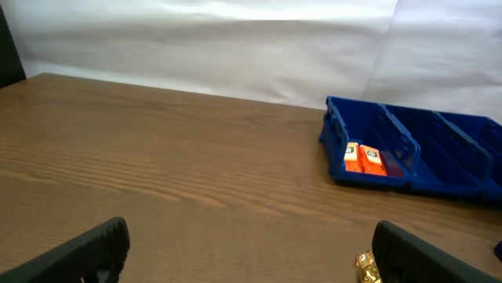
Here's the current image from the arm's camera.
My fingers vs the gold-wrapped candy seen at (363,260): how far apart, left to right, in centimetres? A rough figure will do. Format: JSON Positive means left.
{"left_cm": -12}
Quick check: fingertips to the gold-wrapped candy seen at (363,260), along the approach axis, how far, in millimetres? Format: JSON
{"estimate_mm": 120}
